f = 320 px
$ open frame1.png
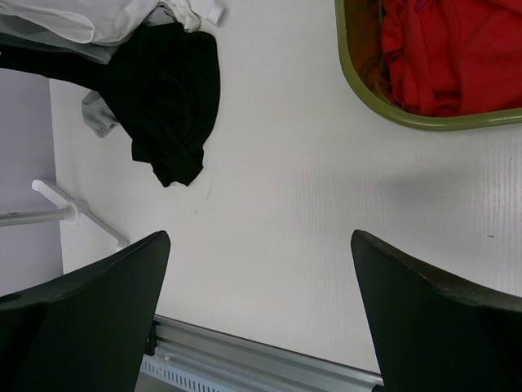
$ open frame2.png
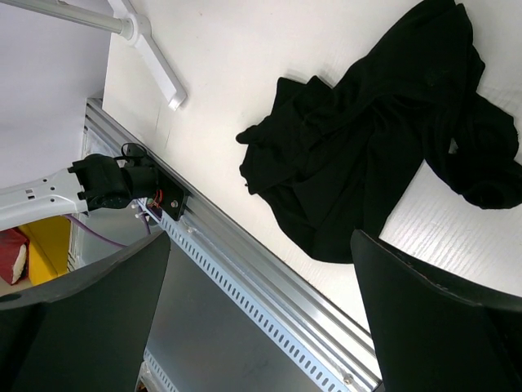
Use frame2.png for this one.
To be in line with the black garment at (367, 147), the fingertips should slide 11.3cm right.
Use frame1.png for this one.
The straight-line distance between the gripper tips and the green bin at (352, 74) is 14.8cm.
